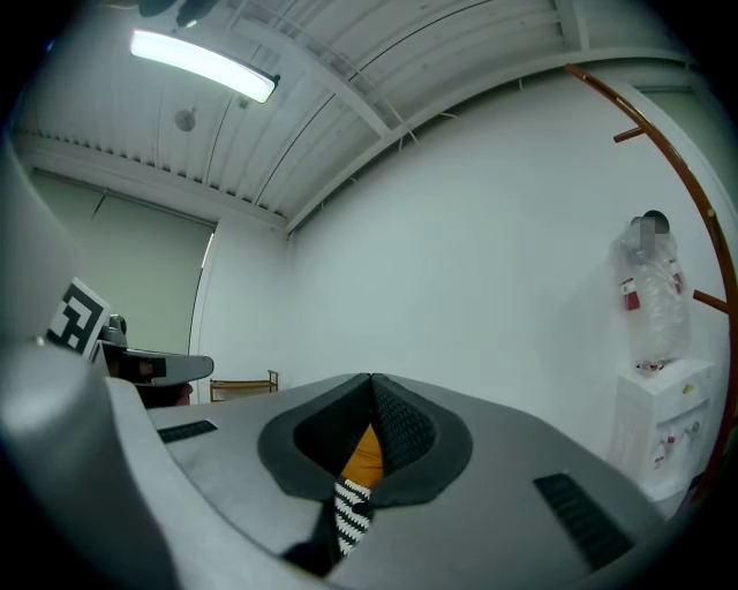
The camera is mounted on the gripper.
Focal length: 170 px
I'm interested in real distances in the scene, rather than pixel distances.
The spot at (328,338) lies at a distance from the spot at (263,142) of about 1.98 m.
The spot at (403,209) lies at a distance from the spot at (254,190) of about 1.94 m.
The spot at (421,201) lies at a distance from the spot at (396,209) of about 0.21 m.
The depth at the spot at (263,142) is 1.23 m.
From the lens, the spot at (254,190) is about 1.79 m away.
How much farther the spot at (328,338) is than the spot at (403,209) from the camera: 0.25 m.
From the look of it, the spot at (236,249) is 1.86 m from the camera.
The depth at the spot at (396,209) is 1.22 m.
